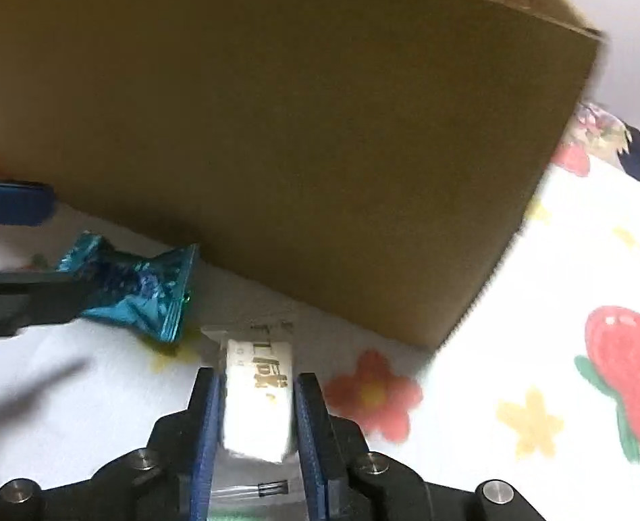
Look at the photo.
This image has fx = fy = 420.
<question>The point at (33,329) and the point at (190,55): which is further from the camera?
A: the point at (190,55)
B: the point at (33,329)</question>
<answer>B</answer>
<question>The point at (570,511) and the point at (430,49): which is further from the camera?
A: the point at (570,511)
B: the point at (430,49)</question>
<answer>A</answer>
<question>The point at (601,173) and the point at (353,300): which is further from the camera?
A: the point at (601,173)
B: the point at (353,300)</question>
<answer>A</answer>
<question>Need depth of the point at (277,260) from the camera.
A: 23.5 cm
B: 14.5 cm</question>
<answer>B</answer>
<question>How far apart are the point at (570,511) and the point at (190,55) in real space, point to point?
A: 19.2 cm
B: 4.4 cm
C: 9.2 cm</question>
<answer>A</answer>
